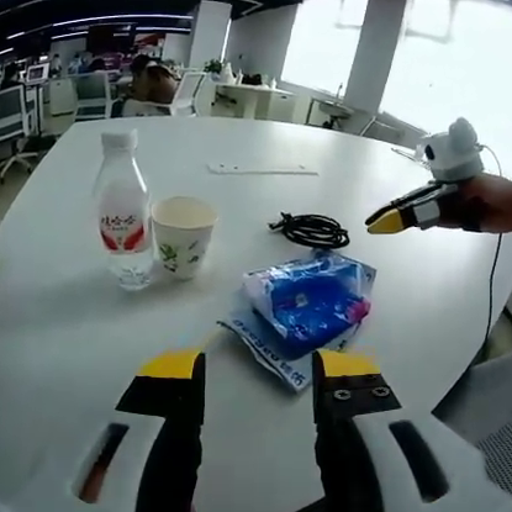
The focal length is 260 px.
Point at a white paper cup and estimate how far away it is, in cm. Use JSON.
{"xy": [173, 232], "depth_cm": 25.4}
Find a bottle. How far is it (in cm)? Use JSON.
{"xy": [121, 191], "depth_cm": 20.1}
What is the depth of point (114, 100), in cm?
208.7
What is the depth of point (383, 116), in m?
2.59
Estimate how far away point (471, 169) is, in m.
0.23
